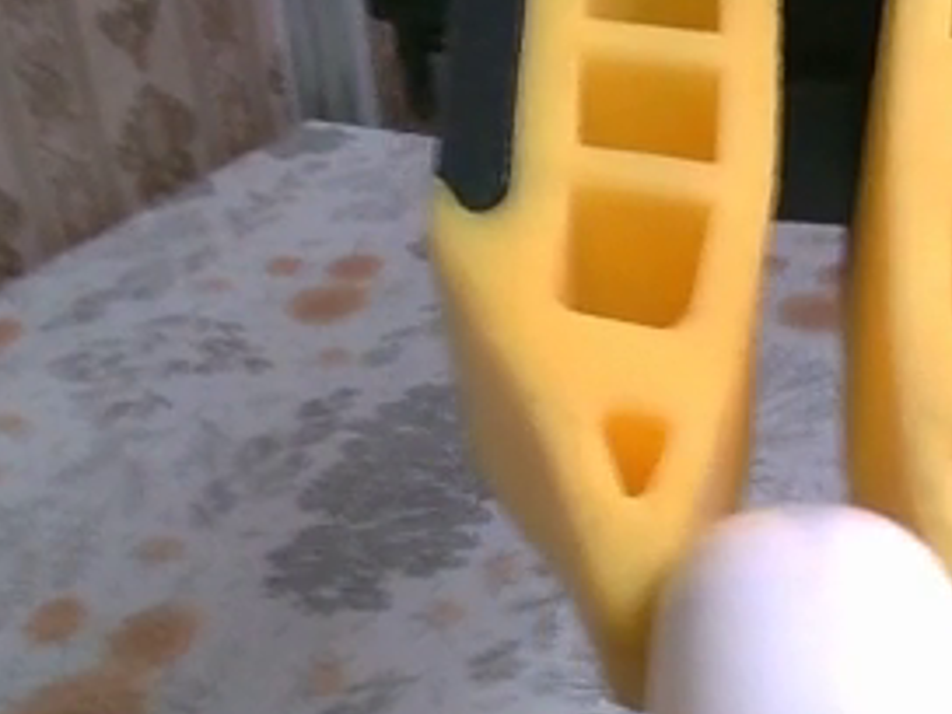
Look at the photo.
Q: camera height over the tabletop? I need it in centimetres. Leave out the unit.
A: 30.5
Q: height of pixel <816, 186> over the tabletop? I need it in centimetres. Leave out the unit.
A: 24.0
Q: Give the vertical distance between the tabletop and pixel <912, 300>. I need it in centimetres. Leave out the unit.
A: 25.9
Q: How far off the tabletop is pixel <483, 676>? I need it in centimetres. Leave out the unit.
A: 0.0
